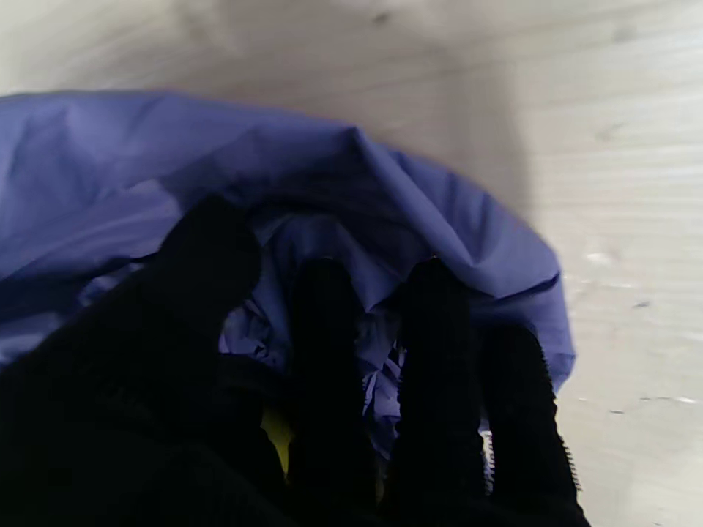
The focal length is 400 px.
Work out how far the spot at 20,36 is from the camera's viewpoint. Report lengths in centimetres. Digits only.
13.7
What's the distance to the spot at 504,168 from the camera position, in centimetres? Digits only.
9.5
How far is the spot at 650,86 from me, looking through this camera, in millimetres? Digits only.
72
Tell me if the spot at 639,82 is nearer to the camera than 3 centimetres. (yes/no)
no
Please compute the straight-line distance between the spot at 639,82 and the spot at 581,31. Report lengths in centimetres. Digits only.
1.4
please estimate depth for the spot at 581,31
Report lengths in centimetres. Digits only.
7.2
